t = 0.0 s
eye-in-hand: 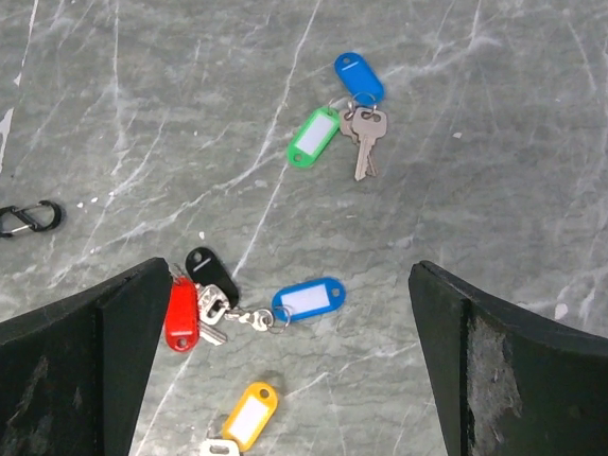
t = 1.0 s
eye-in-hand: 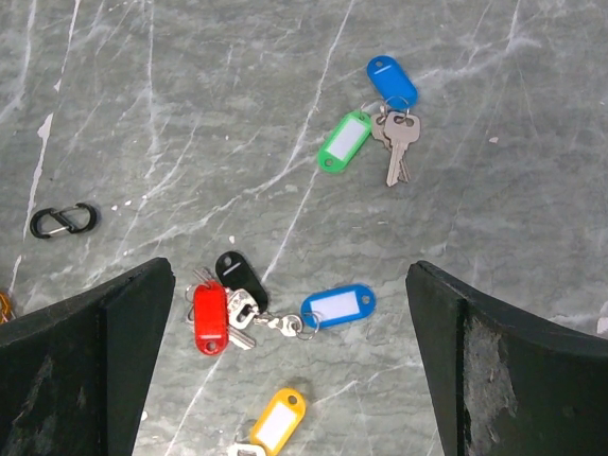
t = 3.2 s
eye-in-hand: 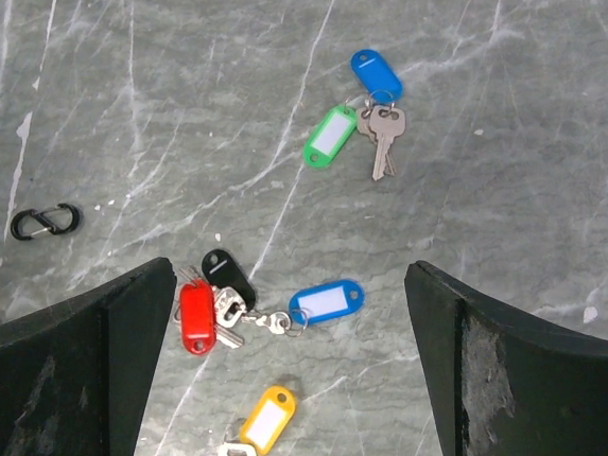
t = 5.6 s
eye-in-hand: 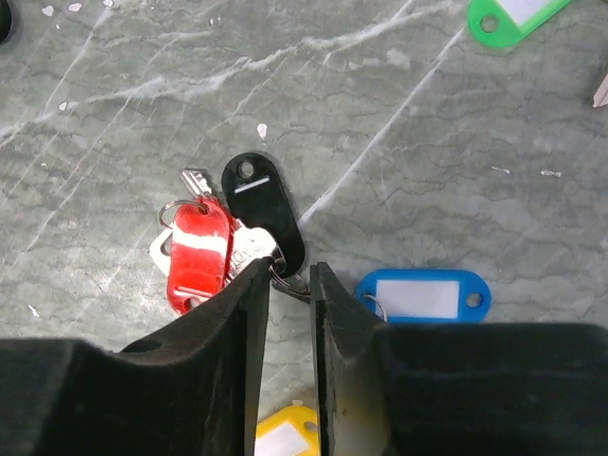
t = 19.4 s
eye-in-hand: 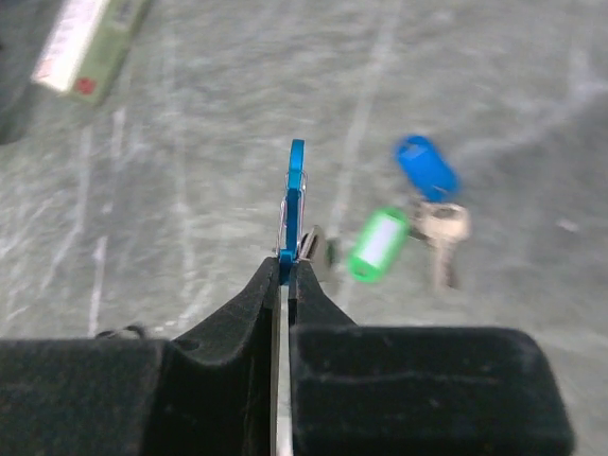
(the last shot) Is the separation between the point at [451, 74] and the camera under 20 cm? no
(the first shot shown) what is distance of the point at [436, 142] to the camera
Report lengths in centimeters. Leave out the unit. 29.0
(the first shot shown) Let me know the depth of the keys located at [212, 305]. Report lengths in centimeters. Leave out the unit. 27.9
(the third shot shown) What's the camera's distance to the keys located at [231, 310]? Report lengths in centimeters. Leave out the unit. 27.6
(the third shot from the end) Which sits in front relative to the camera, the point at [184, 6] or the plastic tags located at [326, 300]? plastic tags located at [326, 300]
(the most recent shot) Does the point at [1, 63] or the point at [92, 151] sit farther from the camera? point at [1, 63]
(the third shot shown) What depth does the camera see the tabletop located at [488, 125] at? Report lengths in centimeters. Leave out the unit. 28.0
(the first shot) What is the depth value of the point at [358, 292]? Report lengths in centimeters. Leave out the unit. 27.8
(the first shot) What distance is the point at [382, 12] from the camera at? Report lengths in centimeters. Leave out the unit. 30.8
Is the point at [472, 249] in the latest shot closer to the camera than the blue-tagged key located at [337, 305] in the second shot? yes
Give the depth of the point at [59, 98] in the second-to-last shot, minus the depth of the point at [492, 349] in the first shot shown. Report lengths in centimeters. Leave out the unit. 7.6
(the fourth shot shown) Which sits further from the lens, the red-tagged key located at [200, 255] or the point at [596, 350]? red-tagged key located at [200, 255]
